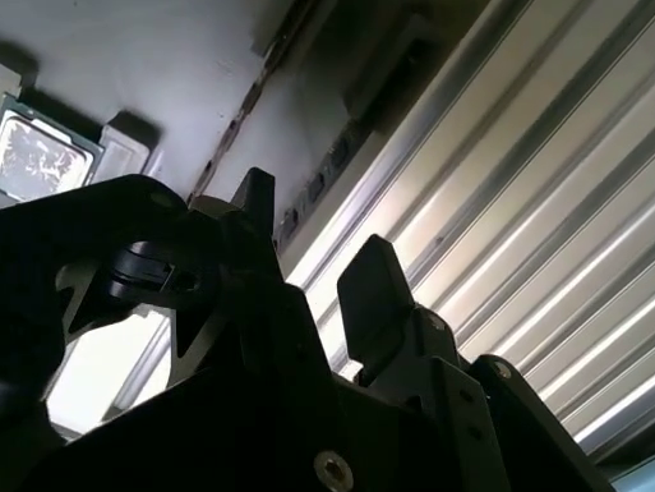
Relative to the camera, point <217, 115> sits at a depth of 17.9 cm.
Relative to the camera, point <301, 170> sits at a depth of 19.0 cm.
Relative to the camera, point <419, 311> sits at a depth of 12.2 cm.
Relative to the camera, point <340, 368> sits at a depth of 25.0 cm.
Relative to the camera, point <84, 400> sits at a depth of 25.4 cm.
